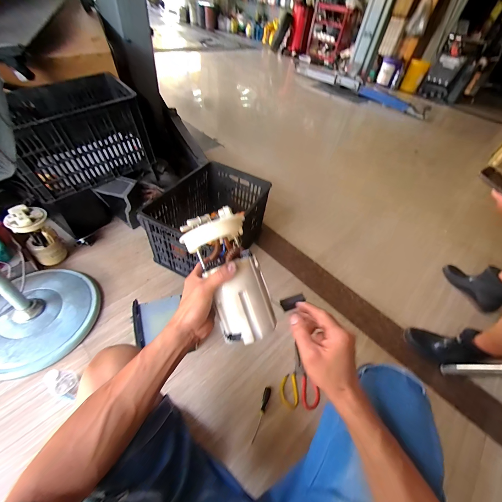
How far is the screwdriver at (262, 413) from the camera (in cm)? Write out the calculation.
Opposite edges: (267, 386), (253, 442)
Physical size across the view ~ 17.2 cm
Apparent size = sqrt((267 - 253)**2 + (442 - 386)**2) = 58 px
Focal length ~ 240 px
Depth = focal length * physical size / apparent size = 240 * 17.2 / 58 = 71.2 cm
